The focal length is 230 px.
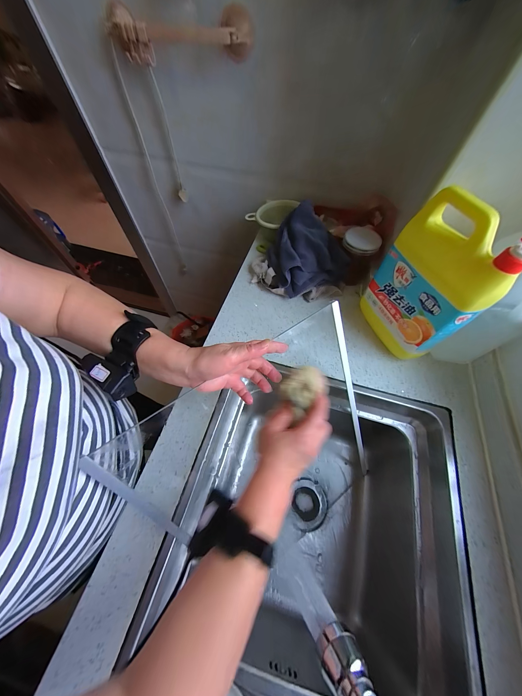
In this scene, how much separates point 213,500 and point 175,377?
161mm

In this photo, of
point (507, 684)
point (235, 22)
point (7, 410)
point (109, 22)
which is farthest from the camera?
point (109, 22)

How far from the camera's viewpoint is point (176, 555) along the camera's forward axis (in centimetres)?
36.2

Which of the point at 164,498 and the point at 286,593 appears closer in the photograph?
the point at 164,498

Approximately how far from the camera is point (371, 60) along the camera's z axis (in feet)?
1.693

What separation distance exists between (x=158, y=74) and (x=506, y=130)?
693 mm

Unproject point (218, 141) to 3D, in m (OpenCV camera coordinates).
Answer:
(-0.114, -0.559, 0.617)

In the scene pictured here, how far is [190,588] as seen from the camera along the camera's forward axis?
21.0cm

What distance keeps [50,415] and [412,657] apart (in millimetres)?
665

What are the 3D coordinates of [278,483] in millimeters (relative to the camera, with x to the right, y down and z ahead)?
(21, 162, 271)

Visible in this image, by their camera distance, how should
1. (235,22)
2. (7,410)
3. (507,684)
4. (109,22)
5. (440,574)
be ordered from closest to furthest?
(7,410), (507,684), (235,22), (109,22), (440,574)

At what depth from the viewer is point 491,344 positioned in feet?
1.402

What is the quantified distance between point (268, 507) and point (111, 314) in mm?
292

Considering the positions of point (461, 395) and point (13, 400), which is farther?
point (461, 395)

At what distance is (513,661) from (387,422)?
30.9cm

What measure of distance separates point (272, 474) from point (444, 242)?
0.414m

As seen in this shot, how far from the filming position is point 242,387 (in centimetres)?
34.2

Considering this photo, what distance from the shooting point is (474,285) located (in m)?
0.311

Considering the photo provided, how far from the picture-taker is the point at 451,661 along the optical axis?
443 mm

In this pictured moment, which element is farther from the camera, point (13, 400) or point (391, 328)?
point (391, 328)

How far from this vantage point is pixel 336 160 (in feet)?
2.621

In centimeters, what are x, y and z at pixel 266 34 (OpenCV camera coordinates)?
(1.2, -58.6, 42.4)

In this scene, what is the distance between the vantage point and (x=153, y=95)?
531 mm
